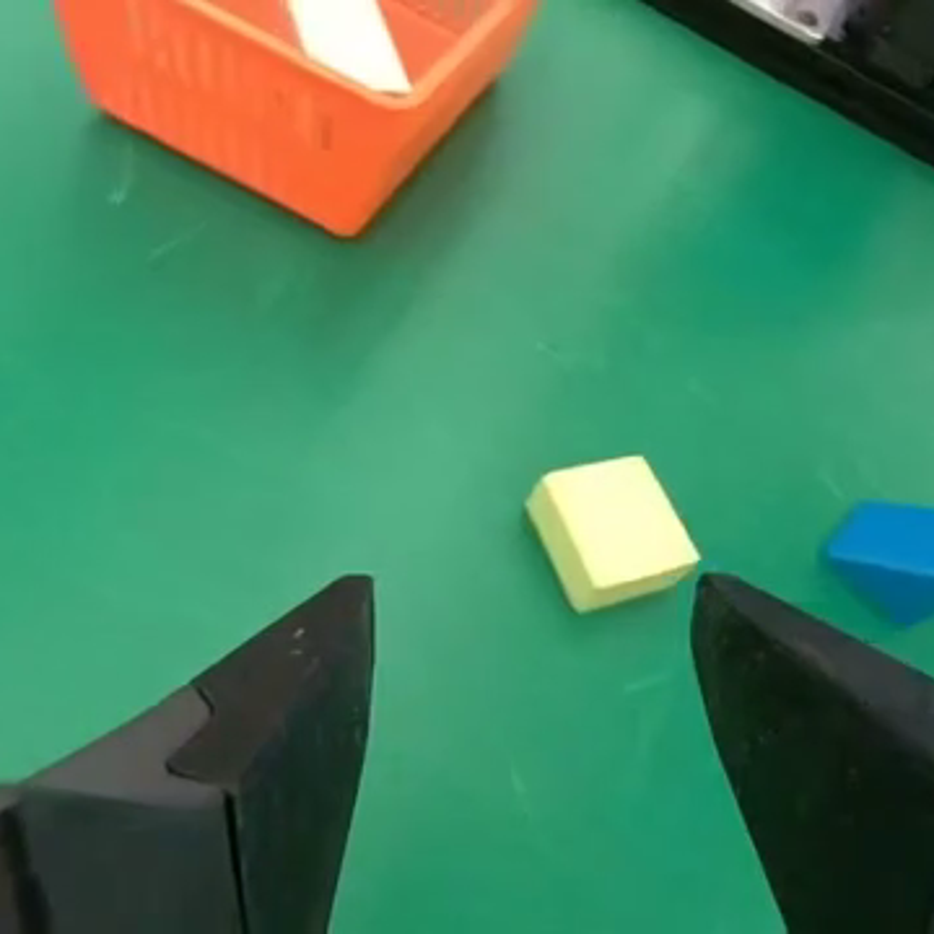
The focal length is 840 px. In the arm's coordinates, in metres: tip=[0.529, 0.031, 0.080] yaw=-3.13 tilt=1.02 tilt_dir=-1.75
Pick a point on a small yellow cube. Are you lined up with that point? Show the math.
Small yellow cube: pixel (613, 530)
Going straight down, the gripper lands at: (400, 784)
Error right in the image ≈ 0.045 m
Error up in the image ≈ 0.056 m
Image right, in the arm's axes = (cos(yaw), sin(yaw)) = (cos(-3.13), sin(-3.13)) = (-1.000, -0.012)
Image up, in the arm's axes = (-sin(yaw), cos(yaw)) = (0.012, -1.000)
Move = error right × image right + error up × image up = 0.045 × (-1.000, -0.012) + 0.056 × (0.012, -1.000) = (-0.044, -0.057) m
New position = tip + move = (0.529, 0.031) + (-0.044, -0.057) = (0.485, -0.026) m
Length of the move = √((-0.044)² + (-0.057)²) = 0.072 m
Lined up (within 0.02 m)? 0.072 ≥ 0.02, so no
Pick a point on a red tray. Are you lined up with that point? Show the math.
Red tray: pixel (278, 63)
Going straight down, the gripper lands at: (400, 784)
Error right in the image ≈ -0.049 m
Error up in the image ≈ 0.152 m
Image right, in the arm's axes = (cos(yaw), sin(yaw)) = (cos(-3.13), sin(-3.13)) = (-1.000, -0.012)
Image up, in the arm's axes = (-sin(yaw), cos(yaw)) = (0.012, -1.000)
Move = error right × image right + error up × image up = -0.049 × (-1.000, -0.012) + 0.152 × (0.012, -1.000) = (0.051, -0.151) m
New position = tip + move = (0.529, 0.031) + (0.051, -0.151) = (0.580, -0.120) m
Length of the move = √(0.051² + (-0.151)²) = 0.159 m
Lined up (within 0.02 m)? 0.159 ≥ 0.02, so no
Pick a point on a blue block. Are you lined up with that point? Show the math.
Blue block: pixel (917, 551)
Going straight down, the gripper lands at: (400, 784)
Error right in the image ≈ 0.129 m
Error up in the image ≈ 0.063 m
Image right, in the arm's axes = (cos(yaw), sin(yaw)) = (cos(-3.13), sin(-3.13)) = (-1.000, -0.012)
Image up, in the arm's axes = (-sin(yaw), cos(yaw)) = (0.012, -1.000)
Move = error right × image right + error up × image up = 0.129 × (-1.000, -0.012) + 0.063 × (0.012, -1.000) = (-0.128, -0.065) m
New position = tip + move = (0.529, 0.031) + (-0.128, -0.065) = (0.401, -0.034) m
Length of the move = √((-0.128)² + (-0.065)²) = 0.144 m
Lined up (within 0.02 m)? 0.144 ≥ 0.02, so no
